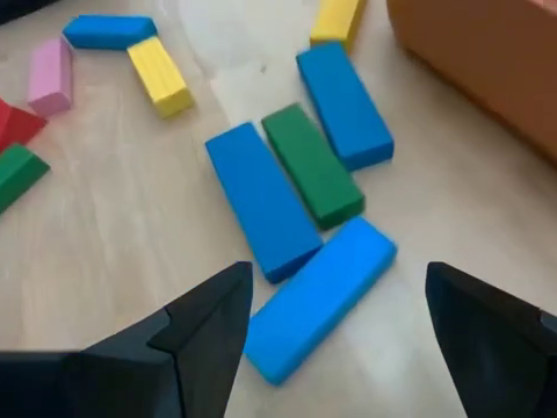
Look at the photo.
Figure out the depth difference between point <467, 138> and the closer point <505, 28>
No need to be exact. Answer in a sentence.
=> Point <467, 138> sits 45 mm further back.
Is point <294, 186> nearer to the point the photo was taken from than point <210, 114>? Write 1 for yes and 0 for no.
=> 1
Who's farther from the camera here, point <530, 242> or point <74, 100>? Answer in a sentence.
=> Point <74, 100> is the farther one.
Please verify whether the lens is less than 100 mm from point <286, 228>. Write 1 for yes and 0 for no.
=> 0
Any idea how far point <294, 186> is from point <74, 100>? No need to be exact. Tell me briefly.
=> Straight line: 195 mm.
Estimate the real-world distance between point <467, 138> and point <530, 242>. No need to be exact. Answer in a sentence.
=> My estimate is 63 mm.
